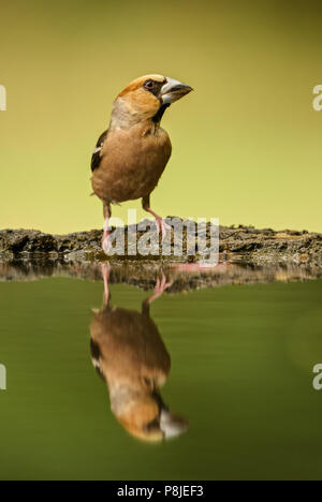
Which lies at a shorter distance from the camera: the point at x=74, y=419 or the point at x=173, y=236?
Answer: point at x=74, y=419
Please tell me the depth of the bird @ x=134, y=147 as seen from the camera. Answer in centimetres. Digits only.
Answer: 66.2
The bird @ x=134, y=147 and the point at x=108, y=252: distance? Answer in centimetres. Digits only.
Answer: 8.2
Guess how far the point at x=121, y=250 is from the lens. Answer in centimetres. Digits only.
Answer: 69.4
